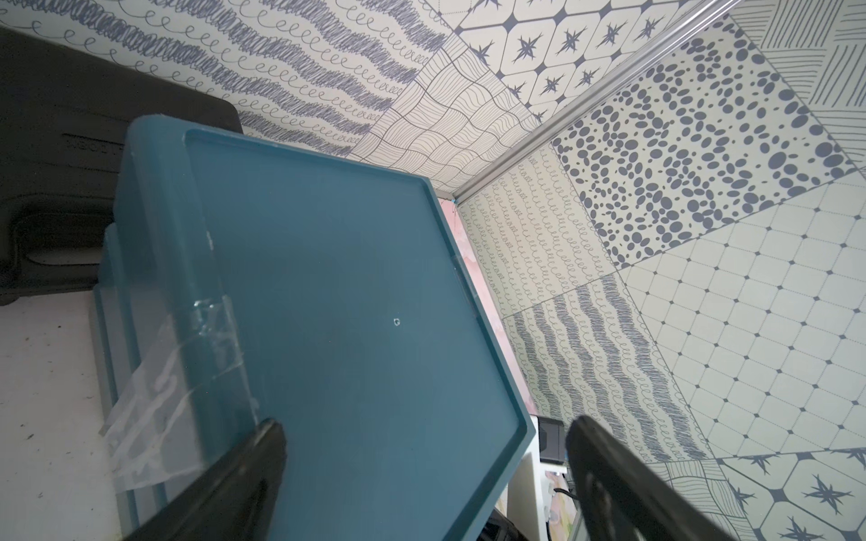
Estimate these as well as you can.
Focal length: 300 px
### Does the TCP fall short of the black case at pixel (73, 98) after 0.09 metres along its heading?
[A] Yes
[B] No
[A] Yes

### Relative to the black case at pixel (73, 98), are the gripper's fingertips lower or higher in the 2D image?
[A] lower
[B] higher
[A] lower

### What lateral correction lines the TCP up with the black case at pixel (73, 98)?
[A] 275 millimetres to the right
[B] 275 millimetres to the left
[B] 275 millimetres to the left

